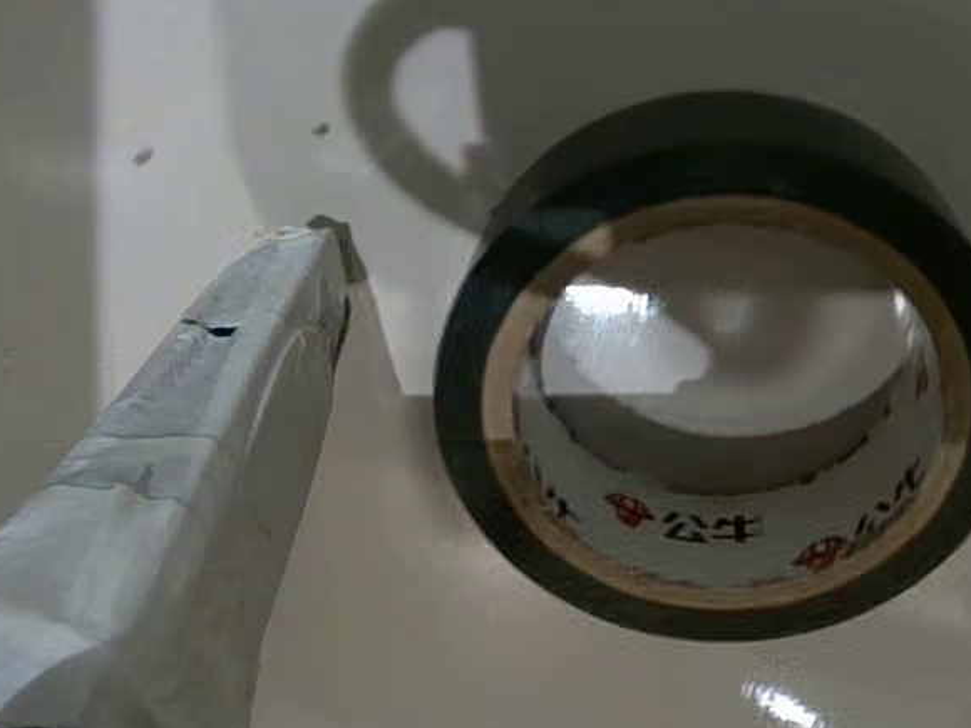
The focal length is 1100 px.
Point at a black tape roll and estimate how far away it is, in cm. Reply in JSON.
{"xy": [708, 156], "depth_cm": 11.7}
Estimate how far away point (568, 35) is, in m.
0.122
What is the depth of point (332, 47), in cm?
12.1
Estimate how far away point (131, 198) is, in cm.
12.9
